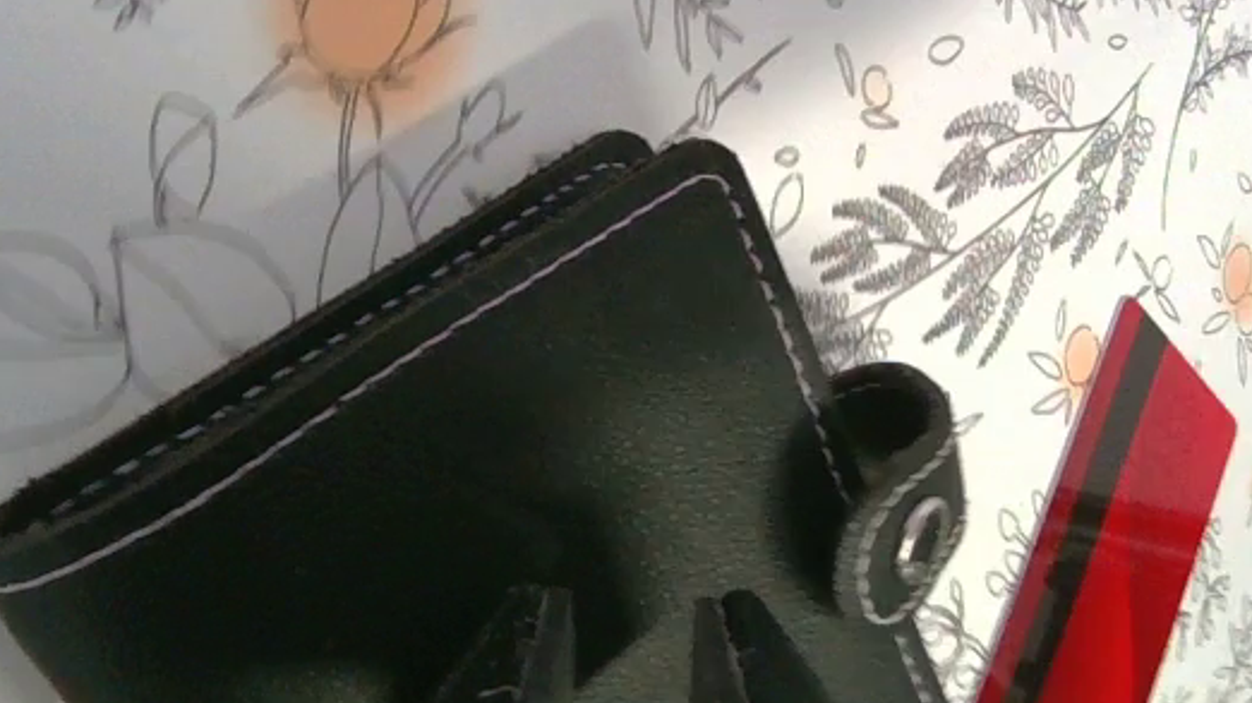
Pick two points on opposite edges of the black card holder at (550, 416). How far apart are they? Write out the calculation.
Actual span ≈ 9.5 cm
Opposite edges: (22, 491), (960, 491)
Span in the image = 960 − 22 = 938 px
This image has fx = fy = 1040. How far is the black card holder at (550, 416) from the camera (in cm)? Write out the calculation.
Distance = focal length × actual span / span in the image = 1040 × 9.5 / 938 = 10.5 cm
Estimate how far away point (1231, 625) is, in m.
0.214
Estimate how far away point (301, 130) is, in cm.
9.8
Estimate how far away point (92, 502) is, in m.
0.081
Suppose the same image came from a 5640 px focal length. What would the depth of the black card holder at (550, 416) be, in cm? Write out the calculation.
Distance = focal length × actual span / span in the image = 5640 × 9.5 / 938 = 57.1 cm
